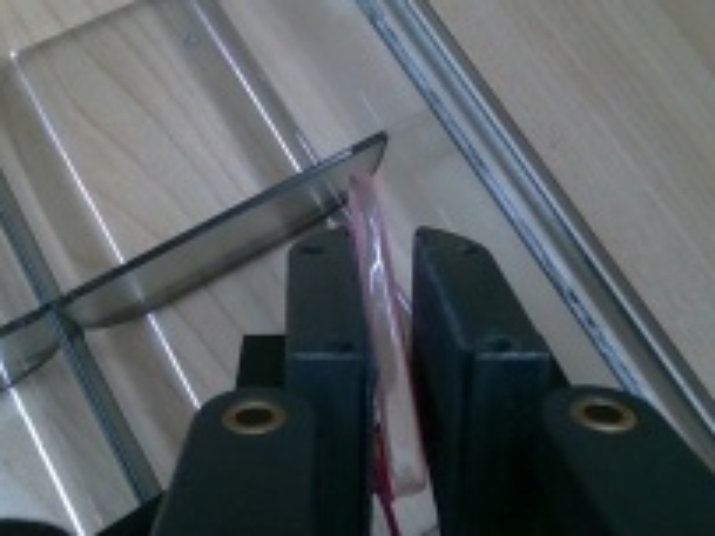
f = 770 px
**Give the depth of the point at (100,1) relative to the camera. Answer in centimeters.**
About 15.0 cm from the camera.

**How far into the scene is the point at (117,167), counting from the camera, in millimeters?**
Somewhere near 145 mm.

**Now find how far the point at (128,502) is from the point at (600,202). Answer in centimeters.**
Somewhere around 10.7 cm.

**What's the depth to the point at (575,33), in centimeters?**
Approximately 16.9 cm.

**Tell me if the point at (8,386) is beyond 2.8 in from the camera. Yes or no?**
yes

